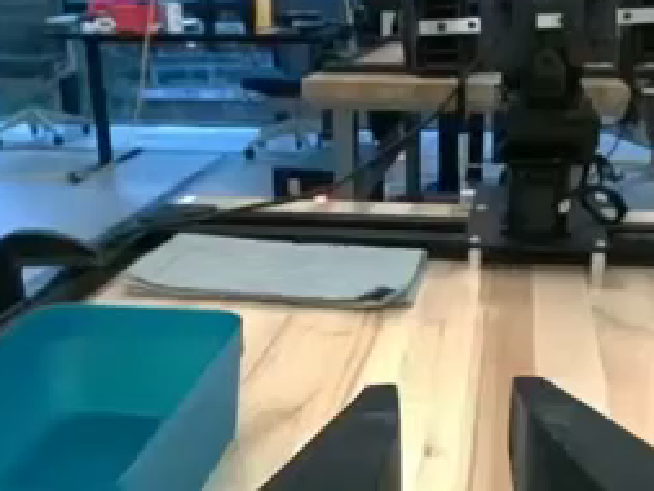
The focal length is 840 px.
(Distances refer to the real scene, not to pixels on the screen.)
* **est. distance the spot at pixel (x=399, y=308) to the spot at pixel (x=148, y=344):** 20.9 centimetres
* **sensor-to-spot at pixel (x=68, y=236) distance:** 71.8 centimetres
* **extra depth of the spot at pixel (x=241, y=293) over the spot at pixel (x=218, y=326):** 18.3 centimetres
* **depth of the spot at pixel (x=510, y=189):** 72.3 centimetres
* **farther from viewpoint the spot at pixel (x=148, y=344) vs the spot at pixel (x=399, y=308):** the spot at pixel (x=399, y=308)
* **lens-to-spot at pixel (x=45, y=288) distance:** 67.3 centimetres
